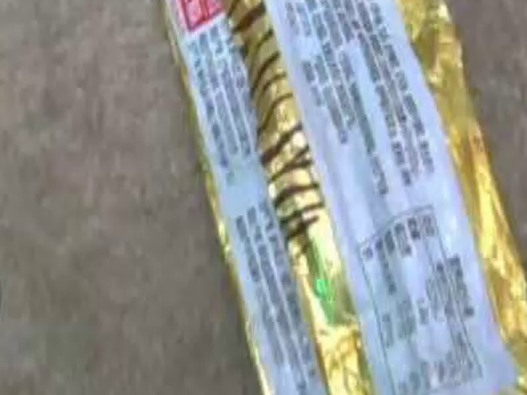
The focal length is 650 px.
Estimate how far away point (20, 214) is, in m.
0.193
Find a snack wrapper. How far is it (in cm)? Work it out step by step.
Pixel: (348, 250)
Edges: (239, 294), (507, 222)
Size in pixels = sqrt((507 - 239)**2 + (294 - 222)**2) = 278 px
Real size ~ 7.0 cm
Distance from the camera = focal length * real size / size in pixels = 650 * 7.0 / 278 = 16.4 cm
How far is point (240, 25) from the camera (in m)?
0.186
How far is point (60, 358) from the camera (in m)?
0.182
